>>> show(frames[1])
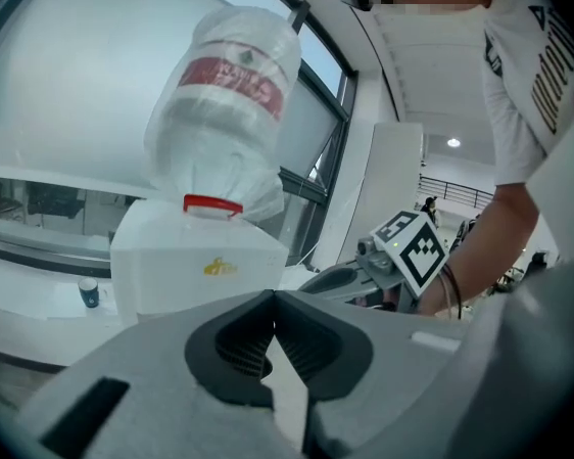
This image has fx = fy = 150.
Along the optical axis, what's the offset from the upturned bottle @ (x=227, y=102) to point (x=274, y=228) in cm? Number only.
123.0

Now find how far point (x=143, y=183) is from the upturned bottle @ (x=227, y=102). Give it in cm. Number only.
69.0

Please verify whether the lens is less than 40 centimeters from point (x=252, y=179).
Yes

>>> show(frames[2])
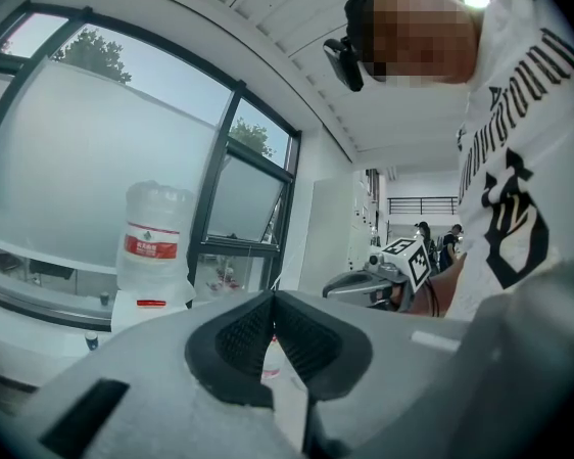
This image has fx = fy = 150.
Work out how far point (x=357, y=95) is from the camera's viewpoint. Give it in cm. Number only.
132.9

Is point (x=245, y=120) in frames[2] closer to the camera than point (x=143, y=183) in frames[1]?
No

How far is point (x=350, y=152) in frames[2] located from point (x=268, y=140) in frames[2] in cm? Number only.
152.7

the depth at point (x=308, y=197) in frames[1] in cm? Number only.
123.6

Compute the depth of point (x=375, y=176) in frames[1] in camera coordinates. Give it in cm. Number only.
115.8

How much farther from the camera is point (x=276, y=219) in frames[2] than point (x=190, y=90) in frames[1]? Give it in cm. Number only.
157.8

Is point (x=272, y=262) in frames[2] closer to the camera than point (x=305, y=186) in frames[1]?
No

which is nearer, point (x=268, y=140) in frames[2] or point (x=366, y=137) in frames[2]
point (x=268, y=140) in frames[2]

